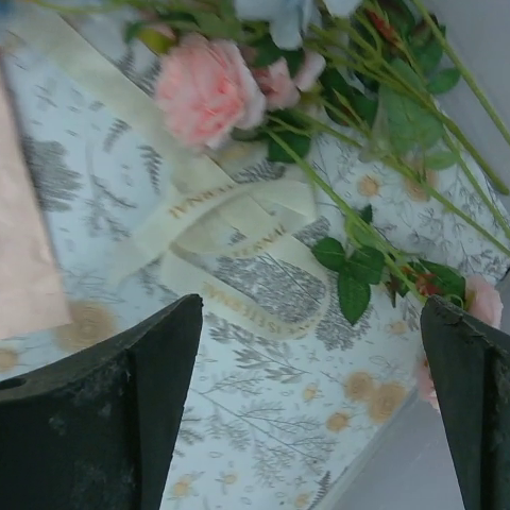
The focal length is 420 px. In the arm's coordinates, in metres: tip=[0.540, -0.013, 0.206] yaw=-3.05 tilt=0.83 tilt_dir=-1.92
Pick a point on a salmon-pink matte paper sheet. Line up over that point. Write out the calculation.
Salmon-pink matte paper sheet: at (21, 294)
Where the gripper would land: (206, 247)
Gap right in the image ≈ -0.123 m
Gap up in the image ≈ -0.025 m
Image right, in the arm's axes = (cos(yaw), sin(yaw)) = (cos(-3.05), sin(-3.05)) = (-0.996, -0.091)
Image up, in the arm's axes = (-sin(yaw), cos(yaw)) = (0.091, -0.996)
Move = gap right × image right + gap up × image up = -0.123 × (-0.996, -0.091) + (-0.025) × (0.091, -0.996) = (0.120, 0.036) m
Goal = tip + move = (0.540, -0.013) + (0.120, 0.036) = (0.660, 0.023) m
Length of the move = √(0.120² + 0.036²) = 0.125 m
Lined up already (within 0.02 m)? 0.125 ≥ 0.02, so no
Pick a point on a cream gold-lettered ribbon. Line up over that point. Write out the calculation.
Cream gold-lettered ribbon: at (203, 199)
Where the gripper would land: (206, 247)
Gap right in the image ≈ -0.001 m
Gap up in the image ≈ 0.037 m
Image right, in the arm's axes = (cos(yaw), sin(yaw)) = (cos(-3.05), sin(-3.05)) = (-0.996, -0.091)
Image up, in the arm's axes = (-sin(yaw), cos(yaw)) = (0.091, -0.996)
Move = gap right × image right + gap up × image up = -0.001 × (-0.996, -0.091) + 0.037 × (0.091, -0.996) = (0.004, -0.037) m
Goal = tip + move = (0.540, -0.013) + (0.004, -0.037) = (0.544, -0.050) m
Length of the move = √(0.004² + (-0.037)²) = 0.037 m
Lined up already (within 0.02 m)? 0.037 ≥ 0.02, so no
